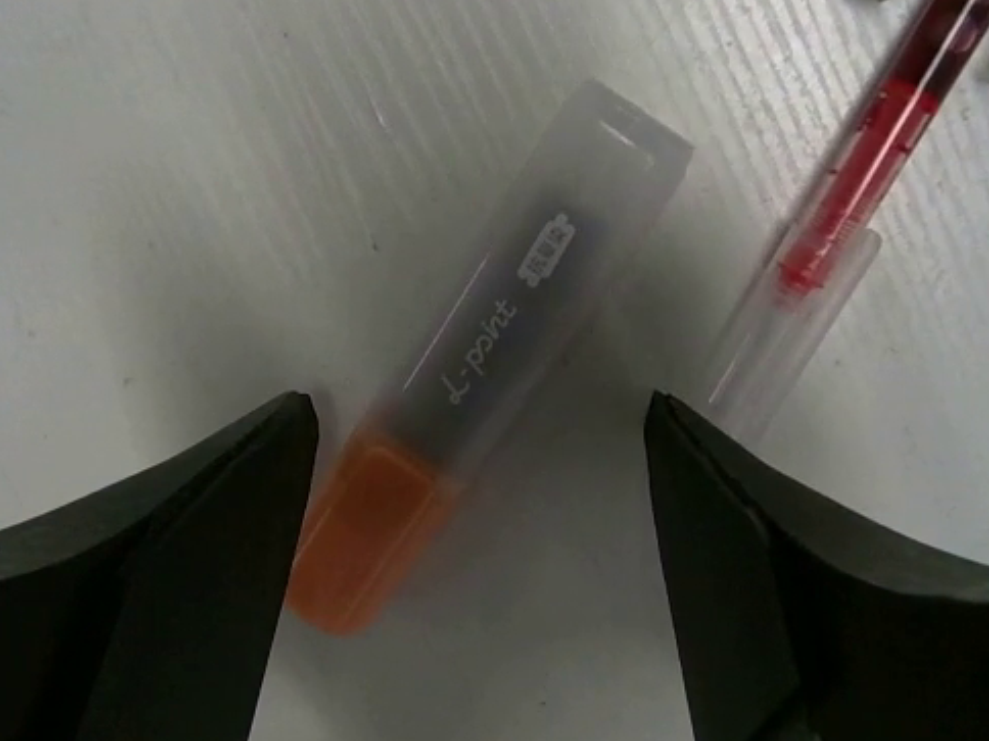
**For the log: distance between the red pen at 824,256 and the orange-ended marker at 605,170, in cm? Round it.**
About 4 centimeters apart.

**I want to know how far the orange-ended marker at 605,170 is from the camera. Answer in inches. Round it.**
5 inches from the camera.

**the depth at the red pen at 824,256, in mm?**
The camera is 134 millimeters from the red pen at 824,256.

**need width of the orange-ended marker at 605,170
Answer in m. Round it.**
About 0.02 meters, judging by the image.

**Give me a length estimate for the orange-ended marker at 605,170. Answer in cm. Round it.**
I'd say 12 centimeters.

